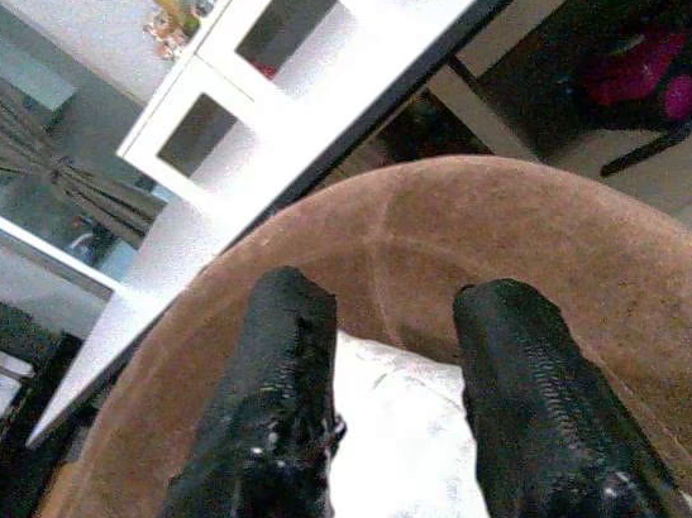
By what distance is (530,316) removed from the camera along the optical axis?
7.8cm

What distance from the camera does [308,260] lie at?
16.30 inches

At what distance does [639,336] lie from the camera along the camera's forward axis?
0.734ft

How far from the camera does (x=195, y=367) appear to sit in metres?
0.505

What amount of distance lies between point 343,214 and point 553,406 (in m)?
0.347

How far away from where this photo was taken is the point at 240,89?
3.865 feet

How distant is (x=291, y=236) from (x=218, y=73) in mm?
853

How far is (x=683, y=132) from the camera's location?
1.143 meters

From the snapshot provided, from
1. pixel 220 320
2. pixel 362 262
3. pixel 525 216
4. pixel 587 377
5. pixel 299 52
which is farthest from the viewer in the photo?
pixel 299 52

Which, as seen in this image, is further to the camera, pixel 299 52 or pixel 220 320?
pixel 299 52

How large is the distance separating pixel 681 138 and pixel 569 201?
3.640 ft

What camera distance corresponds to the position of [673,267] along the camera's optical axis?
22.9cm

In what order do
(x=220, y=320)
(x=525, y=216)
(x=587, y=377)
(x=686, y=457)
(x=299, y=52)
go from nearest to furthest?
(x=587, y=377), (x=686, y=457), (x=525, y=216), (x=220, y=320), (x=299, y=52)

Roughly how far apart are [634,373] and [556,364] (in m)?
0.184

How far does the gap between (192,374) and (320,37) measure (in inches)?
28.08

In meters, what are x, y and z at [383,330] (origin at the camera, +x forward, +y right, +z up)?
(0.361, 0.027, -0.050)

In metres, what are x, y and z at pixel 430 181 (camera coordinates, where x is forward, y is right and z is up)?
(0.355, 0.059, 0.054)

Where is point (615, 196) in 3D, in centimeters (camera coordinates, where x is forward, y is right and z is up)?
(27.7, 14.8, 3.4)

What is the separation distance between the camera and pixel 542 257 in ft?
0.897

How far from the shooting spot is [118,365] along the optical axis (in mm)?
707

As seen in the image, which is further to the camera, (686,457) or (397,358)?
(397,358)

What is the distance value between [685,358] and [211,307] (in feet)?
1.299

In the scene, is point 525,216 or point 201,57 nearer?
point 525,216
